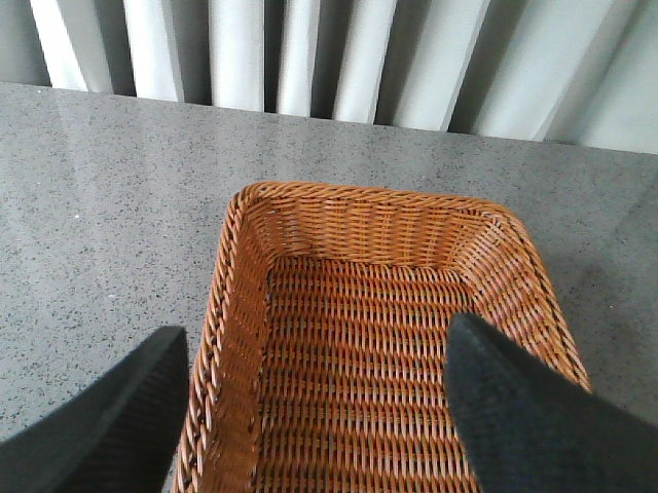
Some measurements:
* **proximity winner the spot at (210, 40) vs the spot at (305, 258):** the spot at (305, 258)
* **proximity winner the spot at (558, 339) vs the spot at (281, 127):** the spot at (558, 339)
* **proximity winner the spot at (162, 106) vs the spot at (180, 232):** the spot at (180, 232)
* **direct distance the spot at (281, 127)–the spot at (406, 147):** 5.9 inches
* **measured depth of the spot at (406, 147):** 23.7 inches
* **spatial distance the spot at (210, 40) to the spot at (558, 339):** 18.5 inches
